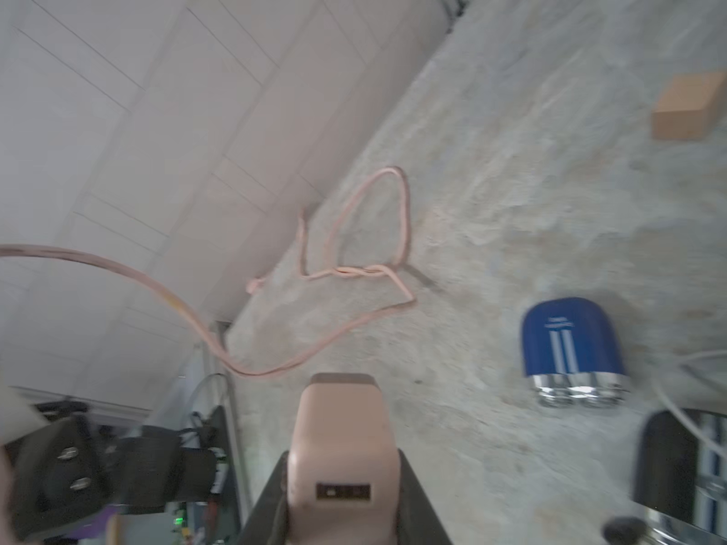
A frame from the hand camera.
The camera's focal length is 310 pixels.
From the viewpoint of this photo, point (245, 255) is 0.613 metres away.
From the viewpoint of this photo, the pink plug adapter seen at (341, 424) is 0.077 metres away.
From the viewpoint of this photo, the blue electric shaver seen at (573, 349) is 0.209 metres away.
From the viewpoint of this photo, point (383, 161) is 0.487 metres away.
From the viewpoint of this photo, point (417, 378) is 0.304 metres away.
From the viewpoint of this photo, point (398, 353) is 0.330 metres away.
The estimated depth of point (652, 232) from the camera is 0.239 metres.
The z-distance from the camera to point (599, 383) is 0.199 metres.
